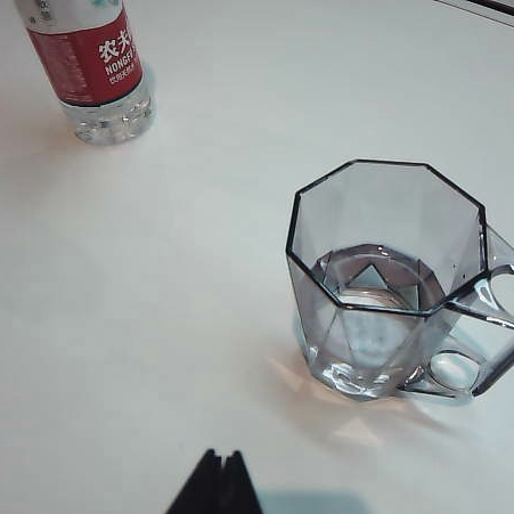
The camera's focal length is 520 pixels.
> From the jaws, how far left or right is the bottle?
Left by 11.5 centimetres
> Would you need to slide right to line up with the mug?
Yes
> Vertical offset of the bottle w.r.t. gripper axis, tool frame.
Up by 2.1 centimetres
> How far forward is the mug, measured from the fingertips along where the gripper points?
18.2 centimetres
